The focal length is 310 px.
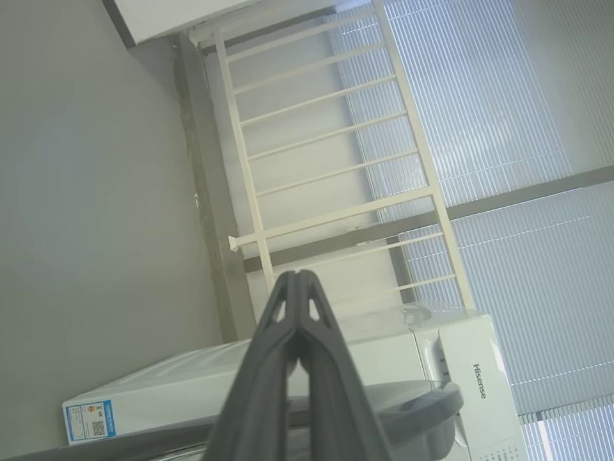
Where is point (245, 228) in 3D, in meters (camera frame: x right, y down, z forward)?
(-0.271, -0.005, 1.381)

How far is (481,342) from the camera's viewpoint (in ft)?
1.511

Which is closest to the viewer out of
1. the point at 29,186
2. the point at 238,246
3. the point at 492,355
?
the point at 492,355

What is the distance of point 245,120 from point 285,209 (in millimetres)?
470

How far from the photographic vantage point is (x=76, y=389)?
1.958ft

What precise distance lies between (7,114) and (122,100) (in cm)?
42.9

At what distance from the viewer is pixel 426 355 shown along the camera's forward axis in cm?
45.9

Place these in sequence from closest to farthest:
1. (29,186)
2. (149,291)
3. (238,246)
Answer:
(29,186) → (149,291) → (238,246)

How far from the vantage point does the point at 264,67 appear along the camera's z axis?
57.83 inches

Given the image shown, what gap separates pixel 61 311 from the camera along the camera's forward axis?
2.012ft

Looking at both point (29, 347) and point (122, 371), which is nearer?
point (29, 347)

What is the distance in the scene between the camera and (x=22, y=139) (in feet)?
2.044

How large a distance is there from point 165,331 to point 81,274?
0.295 meters

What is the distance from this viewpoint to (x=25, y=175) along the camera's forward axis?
0.609 meters

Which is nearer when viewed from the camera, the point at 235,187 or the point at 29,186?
the point at 29,186

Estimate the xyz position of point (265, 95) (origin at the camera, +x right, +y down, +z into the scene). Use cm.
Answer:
(-19.4, -62.6, 144.4)

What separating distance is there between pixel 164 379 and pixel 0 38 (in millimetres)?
790

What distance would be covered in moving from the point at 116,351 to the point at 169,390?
28.1cm

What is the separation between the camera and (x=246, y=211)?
1.390m

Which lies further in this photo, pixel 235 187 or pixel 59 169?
pixel 235 187

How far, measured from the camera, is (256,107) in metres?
1.441

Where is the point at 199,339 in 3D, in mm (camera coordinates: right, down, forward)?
(-350, 357, 1024)

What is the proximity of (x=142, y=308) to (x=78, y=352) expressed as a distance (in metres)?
0.207
